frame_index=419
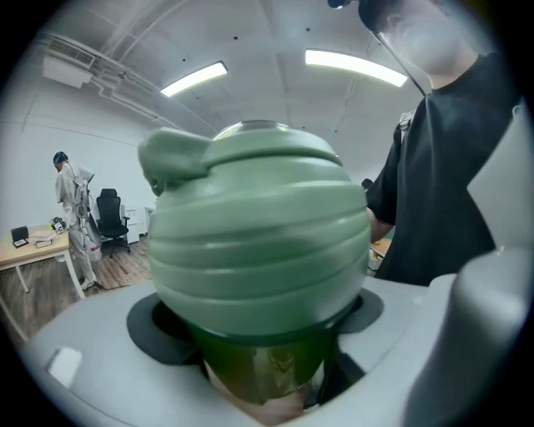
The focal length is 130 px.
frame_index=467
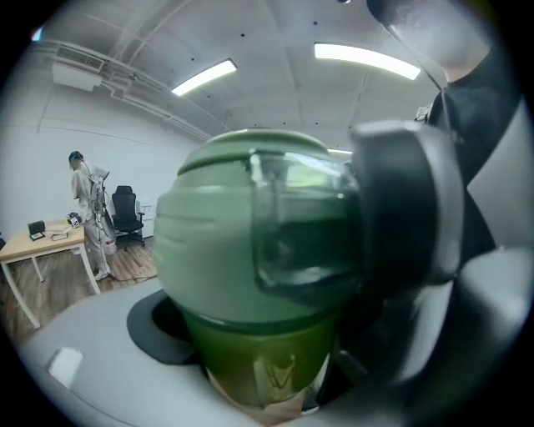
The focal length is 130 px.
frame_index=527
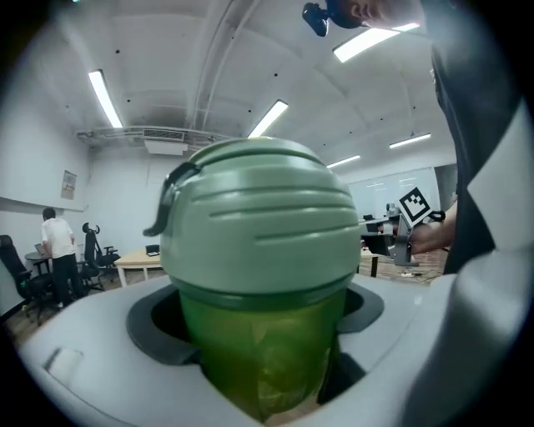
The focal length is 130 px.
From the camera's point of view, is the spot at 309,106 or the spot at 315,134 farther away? the spot at 315,134
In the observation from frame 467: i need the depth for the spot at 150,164 2.28 m
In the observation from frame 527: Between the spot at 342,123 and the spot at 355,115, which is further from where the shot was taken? the spot at 342,123
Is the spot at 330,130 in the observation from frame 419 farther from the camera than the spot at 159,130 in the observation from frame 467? yep
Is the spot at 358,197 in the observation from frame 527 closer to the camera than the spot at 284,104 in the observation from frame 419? nope
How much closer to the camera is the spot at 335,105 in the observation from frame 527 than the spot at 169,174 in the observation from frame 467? 0.60 m
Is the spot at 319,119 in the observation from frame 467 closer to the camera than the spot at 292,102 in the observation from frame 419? nope
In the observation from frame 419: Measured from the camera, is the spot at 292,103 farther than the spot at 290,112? nope
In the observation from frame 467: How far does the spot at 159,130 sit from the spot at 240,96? 2.19 m
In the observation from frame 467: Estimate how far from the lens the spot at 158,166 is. 2.49 m
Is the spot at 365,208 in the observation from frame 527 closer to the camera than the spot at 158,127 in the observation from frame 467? nope
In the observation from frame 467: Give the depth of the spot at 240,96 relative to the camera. 2.53 m
